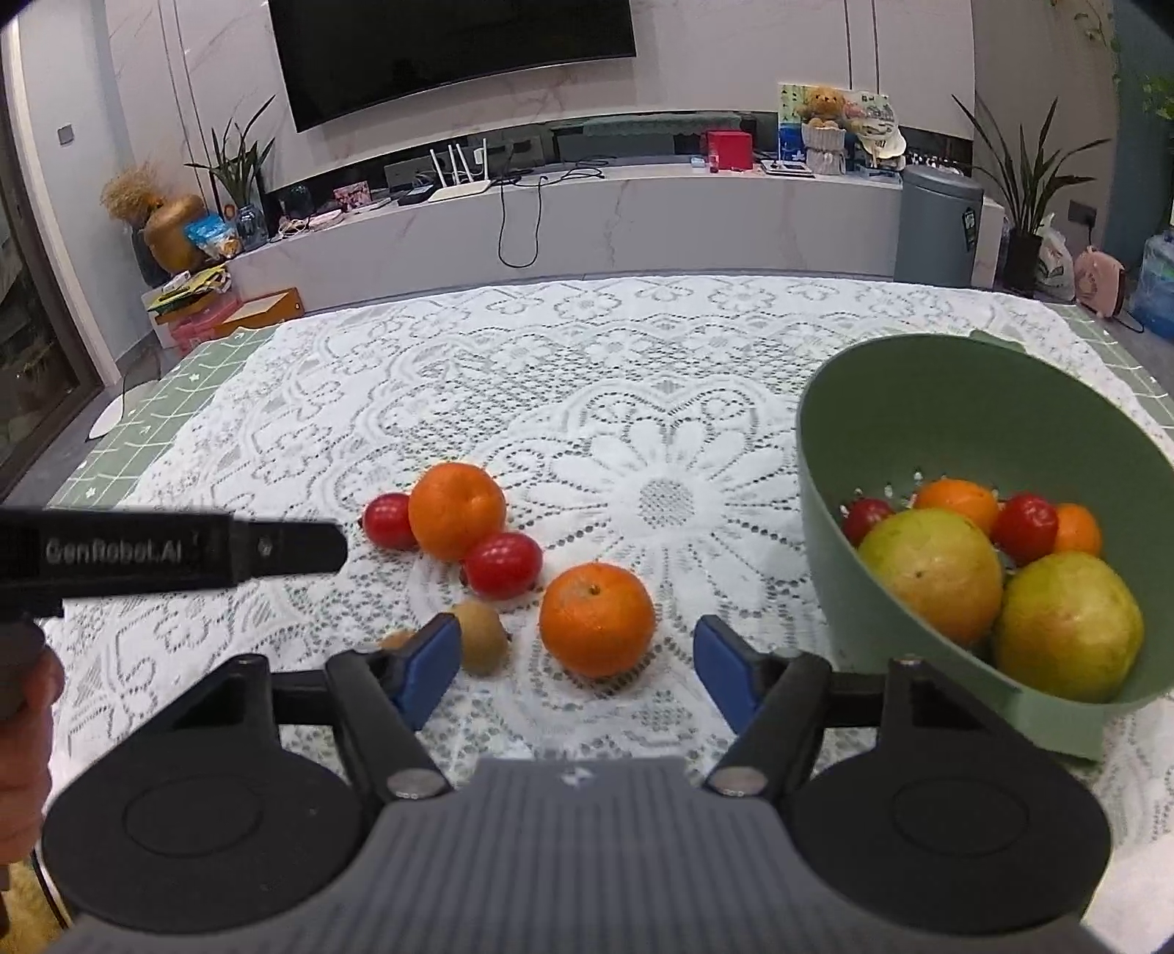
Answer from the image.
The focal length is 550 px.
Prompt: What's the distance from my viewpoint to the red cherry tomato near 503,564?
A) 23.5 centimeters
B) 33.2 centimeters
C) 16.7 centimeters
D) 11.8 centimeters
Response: A

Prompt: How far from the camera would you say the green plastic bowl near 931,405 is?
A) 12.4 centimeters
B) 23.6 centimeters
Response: B

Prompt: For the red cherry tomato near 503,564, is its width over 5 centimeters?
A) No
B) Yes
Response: A

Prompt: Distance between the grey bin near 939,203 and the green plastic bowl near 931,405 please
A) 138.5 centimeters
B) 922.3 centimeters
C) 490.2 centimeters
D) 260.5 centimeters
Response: A

